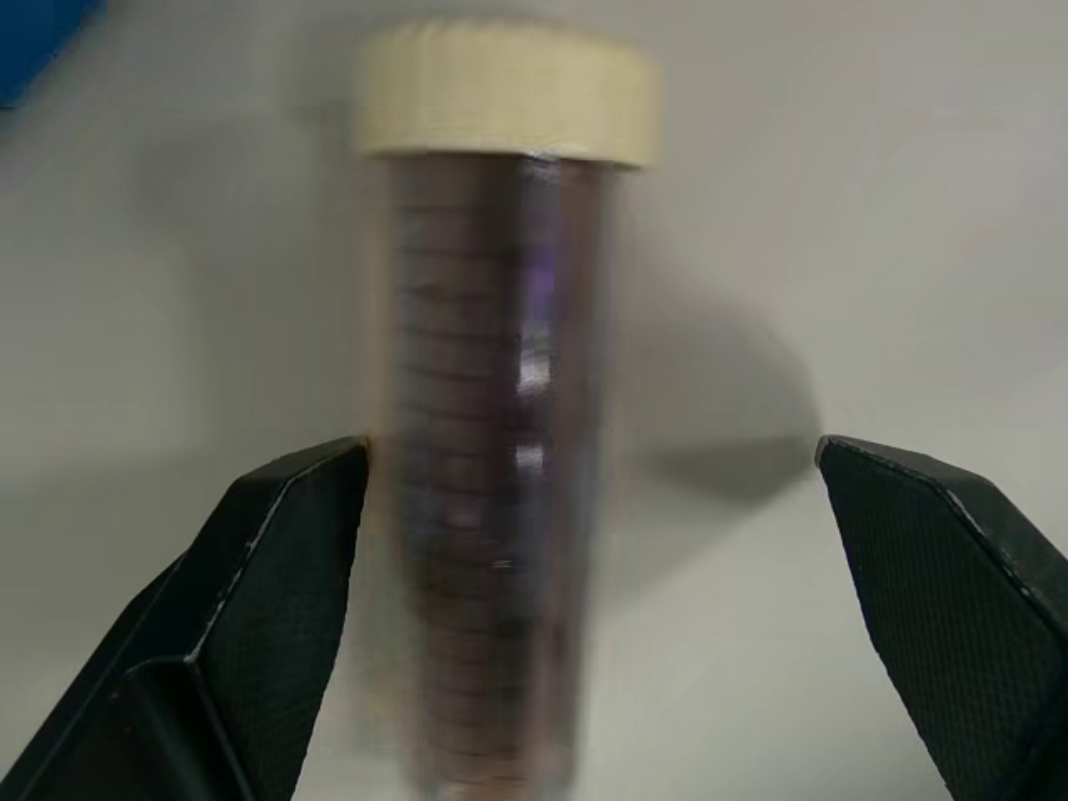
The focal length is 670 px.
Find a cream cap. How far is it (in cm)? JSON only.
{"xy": [458, 87], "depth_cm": 6.7}
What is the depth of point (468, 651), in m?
0.083
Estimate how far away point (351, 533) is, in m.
0.092
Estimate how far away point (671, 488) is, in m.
0.105
